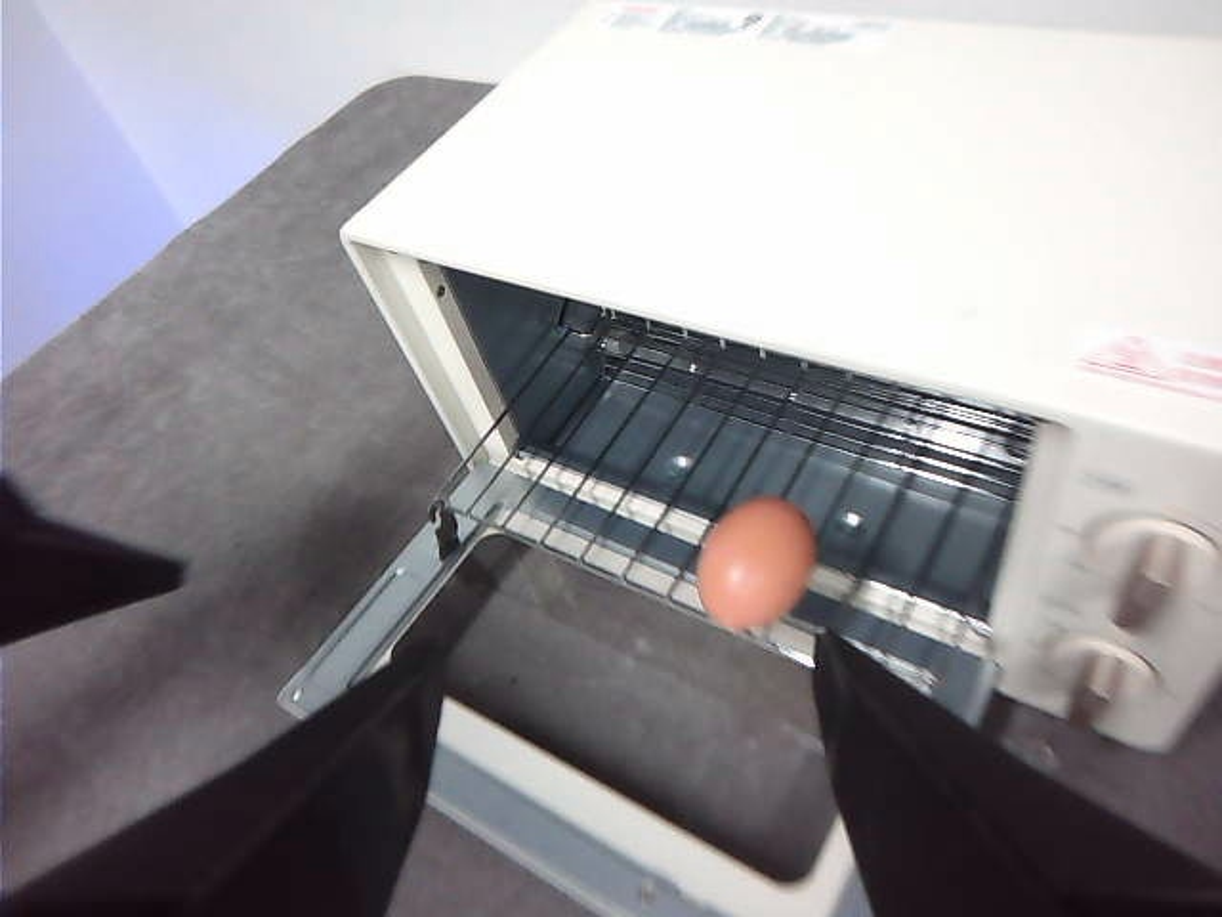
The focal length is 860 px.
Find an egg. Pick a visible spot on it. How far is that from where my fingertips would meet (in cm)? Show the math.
Where the fingertips would meet: pixel (633, 662), depth ≈ 12.3 cm
Egg: pixel (757, 554), depth ≈ 34.0 cm
Forward = object depth − fingertip depth = 34.0 − 12.3 = 21.7 cm
Right of the fingertips ≈ 5.1 cm
Down from the fingertips ≈ 1.0 cm
Straight-line distance = √(forward² + right² + down²) = √(21.7² + 5.1² + 1.0²) = 22.3 cm
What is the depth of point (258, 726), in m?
0.456
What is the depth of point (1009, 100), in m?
0.328
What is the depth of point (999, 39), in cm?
35.6
